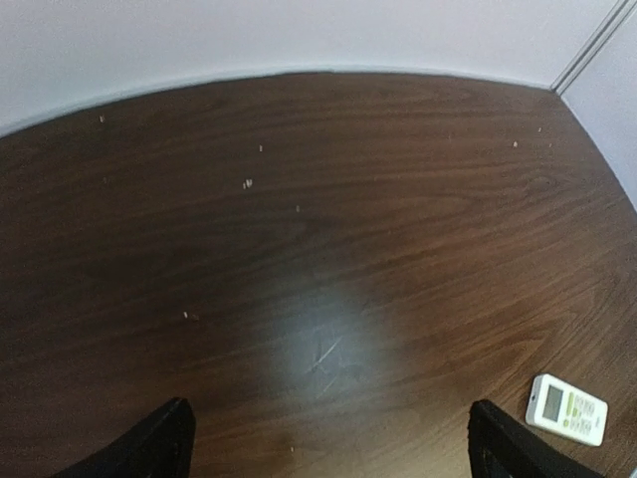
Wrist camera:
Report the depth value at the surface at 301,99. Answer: 39.4cm
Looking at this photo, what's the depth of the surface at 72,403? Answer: 20.4cm
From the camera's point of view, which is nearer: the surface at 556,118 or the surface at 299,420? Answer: the surface at 299,420
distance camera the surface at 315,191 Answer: 33.7cm
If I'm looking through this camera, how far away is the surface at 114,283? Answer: 25.6cm
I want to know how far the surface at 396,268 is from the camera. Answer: 31.9cm
